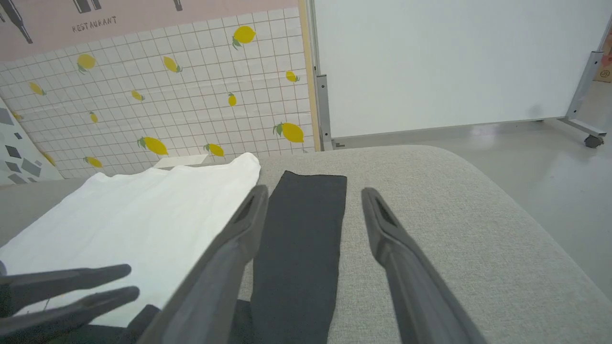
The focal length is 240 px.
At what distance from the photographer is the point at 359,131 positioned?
106.8 centimetres

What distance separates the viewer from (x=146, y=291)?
226 millimetres

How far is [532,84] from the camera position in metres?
0.922

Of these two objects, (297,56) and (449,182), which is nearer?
(449,182)

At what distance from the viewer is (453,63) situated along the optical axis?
898 mm

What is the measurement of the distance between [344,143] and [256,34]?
1.915 ft

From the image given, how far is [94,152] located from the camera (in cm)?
98.4

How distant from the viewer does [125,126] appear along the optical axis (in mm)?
911

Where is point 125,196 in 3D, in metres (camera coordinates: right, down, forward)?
(-0.292, 0.041, 0.380)

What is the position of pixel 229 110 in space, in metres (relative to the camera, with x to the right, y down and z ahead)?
(-0.274, -0.222, 0.857)

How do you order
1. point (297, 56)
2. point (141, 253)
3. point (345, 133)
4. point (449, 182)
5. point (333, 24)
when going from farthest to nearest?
point (345, 133), point (333, 24), point (297, 56), point (449, 182), point (141, 253)

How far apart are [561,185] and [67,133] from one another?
6.100 ft

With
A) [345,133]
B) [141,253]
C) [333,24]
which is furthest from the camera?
[345,133]

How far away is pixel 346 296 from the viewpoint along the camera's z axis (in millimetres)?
212

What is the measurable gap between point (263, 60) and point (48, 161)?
3.624ft

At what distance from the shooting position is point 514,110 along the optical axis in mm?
984

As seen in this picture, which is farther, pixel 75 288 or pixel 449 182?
pixel 449 182

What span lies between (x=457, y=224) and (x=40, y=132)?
57.86 inches

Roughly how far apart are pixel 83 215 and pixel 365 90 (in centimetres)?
94.5

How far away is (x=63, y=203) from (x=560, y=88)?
1619 millimetres

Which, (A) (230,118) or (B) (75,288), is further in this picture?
(A) (230,118)

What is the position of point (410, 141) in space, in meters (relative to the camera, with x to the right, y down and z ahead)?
(0.493, -0.138, 1.085)

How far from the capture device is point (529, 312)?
0.185 meters
